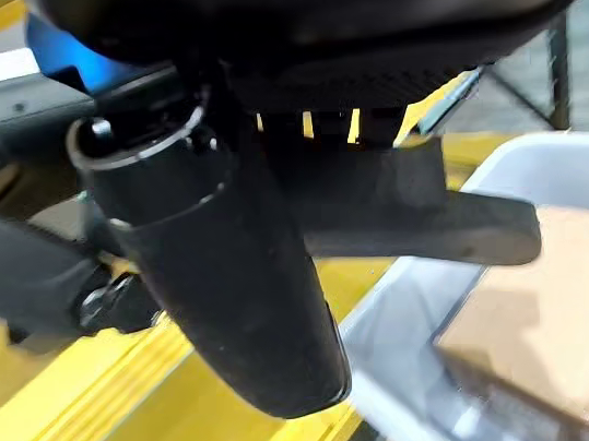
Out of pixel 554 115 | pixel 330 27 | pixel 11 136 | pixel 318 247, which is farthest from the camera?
pixel 554 115

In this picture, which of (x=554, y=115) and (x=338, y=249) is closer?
(x=338, y=249)

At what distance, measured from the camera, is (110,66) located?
0.059 meters

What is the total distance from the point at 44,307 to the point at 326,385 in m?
0.143

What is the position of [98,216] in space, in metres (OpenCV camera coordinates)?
(-0.087, -0.002, 0.150)

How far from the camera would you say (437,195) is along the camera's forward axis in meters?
0.104

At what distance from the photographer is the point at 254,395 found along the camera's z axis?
0.301 feet

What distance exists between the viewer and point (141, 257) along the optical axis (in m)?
0.062

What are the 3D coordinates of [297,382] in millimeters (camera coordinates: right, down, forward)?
(1, 46, 92)

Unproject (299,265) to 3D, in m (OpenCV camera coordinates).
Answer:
(0.001, 0.011, 0.078)

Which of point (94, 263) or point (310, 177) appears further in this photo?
point (94, 263)

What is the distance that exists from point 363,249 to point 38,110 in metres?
0.133

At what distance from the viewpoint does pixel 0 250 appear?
0.477 ft

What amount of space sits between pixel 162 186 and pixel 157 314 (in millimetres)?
163

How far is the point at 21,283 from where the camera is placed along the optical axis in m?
0.153

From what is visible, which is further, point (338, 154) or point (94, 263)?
point (94, 263)

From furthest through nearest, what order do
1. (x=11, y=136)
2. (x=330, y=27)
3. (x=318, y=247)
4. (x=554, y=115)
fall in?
1. (x=554, y=115)
2. (x=11, y=136)
3. (x=318, y=247)
4. (x=330, y=27)

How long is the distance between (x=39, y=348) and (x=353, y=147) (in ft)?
0.617

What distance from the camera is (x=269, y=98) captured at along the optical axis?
0.212ft

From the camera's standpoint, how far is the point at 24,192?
142mm

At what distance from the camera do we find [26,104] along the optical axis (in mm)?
130

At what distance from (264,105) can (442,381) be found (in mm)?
452

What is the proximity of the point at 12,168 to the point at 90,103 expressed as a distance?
40 millimetres
